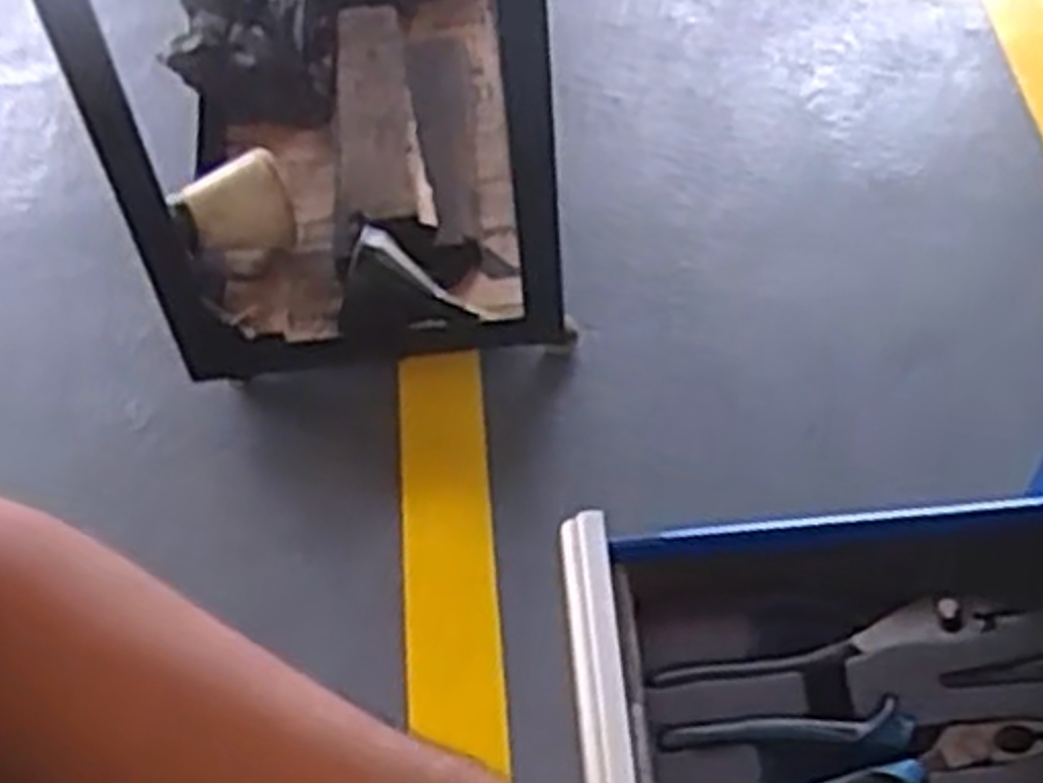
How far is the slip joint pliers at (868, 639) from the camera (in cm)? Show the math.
Edges: (651, 677), (1022, 611)
Physical size across the line of sight ≈ 19.0 cm
Apparent size = √((1022 - 651)² + (677 - 611)²) = 377 px
Focal length ≈ 1350 px
Distance from the camera = focal length × physical size / apparent size = 1350 × 19.0 / 377 = 68.0 cm
